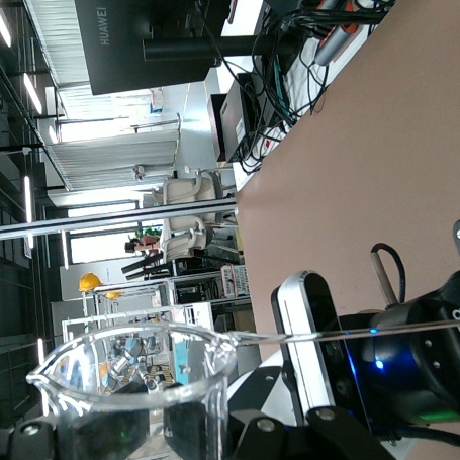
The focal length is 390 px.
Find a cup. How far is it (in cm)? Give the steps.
Location: (147, 425)
Opposite edges: (50, 404), (226, 404)
Span in the image = 226 - 50 = 176 px
Actual span ≈ 5.2 cm
Depth = focal length * actual span / span in the image = 390 * 5.2 / 176 = 11.5 cm
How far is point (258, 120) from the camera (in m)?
1.016
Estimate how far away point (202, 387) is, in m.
0.112
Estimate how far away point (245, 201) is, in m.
1.313
